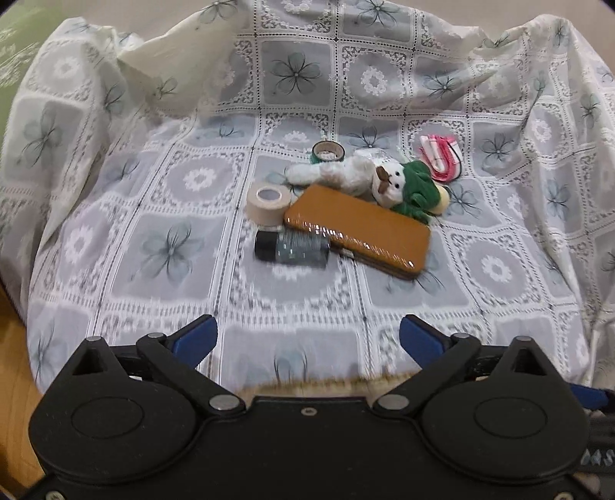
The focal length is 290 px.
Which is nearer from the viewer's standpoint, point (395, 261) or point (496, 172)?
point (395, 261)

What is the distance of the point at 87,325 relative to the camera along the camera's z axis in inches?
7.73

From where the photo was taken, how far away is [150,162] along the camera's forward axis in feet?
1.128

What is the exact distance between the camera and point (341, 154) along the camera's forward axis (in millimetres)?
390

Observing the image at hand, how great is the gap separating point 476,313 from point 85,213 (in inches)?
17.30

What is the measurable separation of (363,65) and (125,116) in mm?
395

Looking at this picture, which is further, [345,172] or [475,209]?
[475,209]

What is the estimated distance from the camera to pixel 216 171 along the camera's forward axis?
1.163 ft

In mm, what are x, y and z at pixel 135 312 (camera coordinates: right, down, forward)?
(-152, 54, 212)

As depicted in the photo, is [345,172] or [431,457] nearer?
[431,457]

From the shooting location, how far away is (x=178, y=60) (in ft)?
1.113

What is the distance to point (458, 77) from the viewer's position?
37.1cm

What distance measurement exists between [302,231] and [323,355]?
5.02 inches

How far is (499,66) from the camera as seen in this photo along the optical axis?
0.339m

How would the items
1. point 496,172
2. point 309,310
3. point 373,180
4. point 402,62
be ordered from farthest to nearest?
point 496,172, point 402,62, point 373,180, point 309,310

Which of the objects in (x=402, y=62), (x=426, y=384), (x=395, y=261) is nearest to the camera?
(x=426, y=384)

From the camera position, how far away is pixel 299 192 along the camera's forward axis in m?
0.346

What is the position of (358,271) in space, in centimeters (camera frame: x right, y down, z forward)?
(4.6, 2.0, 27.0)

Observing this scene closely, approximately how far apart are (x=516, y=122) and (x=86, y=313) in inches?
26.31

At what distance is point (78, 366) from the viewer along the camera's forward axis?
0.062m

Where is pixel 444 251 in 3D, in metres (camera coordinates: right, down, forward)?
(0.153, 0.001, 0.302)

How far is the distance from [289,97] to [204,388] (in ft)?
1.445
